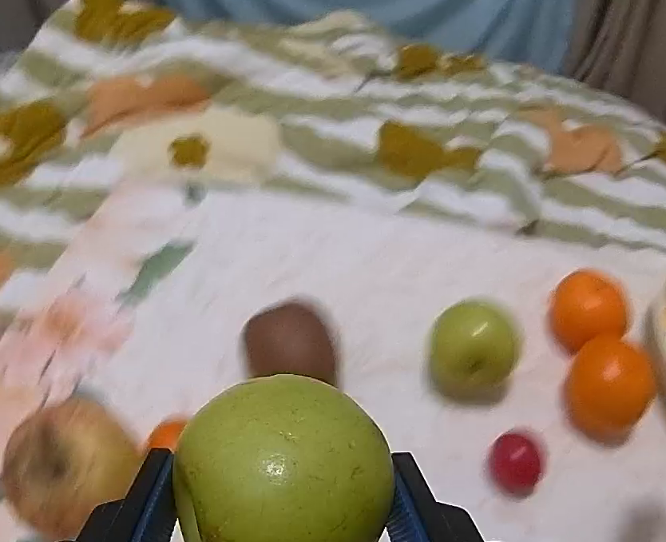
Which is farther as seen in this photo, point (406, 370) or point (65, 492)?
point (406, 370)

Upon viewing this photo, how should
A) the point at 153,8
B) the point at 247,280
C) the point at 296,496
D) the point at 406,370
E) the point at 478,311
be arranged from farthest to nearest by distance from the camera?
the point at 153,8 → the point at 247,280 → the point at 406,370 → the point at 478,311 → the point at 296,496

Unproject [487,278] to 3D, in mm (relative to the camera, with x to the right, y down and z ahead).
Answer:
(114, 3, 351)

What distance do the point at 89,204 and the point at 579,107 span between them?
3.509 feet

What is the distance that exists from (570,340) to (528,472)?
10.8cm

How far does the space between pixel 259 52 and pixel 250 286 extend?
2.420ft

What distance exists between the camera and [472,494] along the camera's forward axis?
0.772ft

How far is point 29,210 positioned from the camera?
70.3cm

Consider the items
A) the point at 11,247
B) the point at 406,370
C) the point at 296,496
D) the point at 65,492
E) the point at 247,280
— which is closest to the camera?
the point at 296,496

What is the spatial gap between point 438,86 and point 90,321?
939 millimetres

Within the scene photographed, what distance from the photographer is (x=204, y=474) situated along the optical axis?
0.083 metres

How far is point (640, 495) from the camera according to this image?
23.1cm

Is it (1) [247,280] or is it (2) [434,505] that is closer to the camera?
(2) [434,505]

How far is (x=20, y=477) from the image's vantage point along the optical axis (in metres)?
0.171

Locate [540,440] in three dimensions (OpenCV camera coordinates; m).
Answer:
(0.124, 0.095, 0.258)

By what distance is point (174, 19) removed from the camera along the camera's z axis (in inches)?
36.79

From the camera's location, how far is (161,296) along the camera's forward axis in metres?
0.325

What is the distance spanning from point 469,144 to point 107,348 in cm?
72.0

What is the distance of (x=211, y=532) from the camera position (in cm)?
7.9

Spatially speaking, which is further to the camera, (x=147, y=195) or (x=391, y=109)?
(x=391, y=109)

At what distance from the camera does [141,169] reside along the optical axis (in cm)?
73.1

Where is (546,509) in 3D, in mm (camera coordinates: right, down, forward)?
(121, 125, 228)

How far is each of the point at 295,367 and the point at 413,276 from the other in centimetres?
13.2
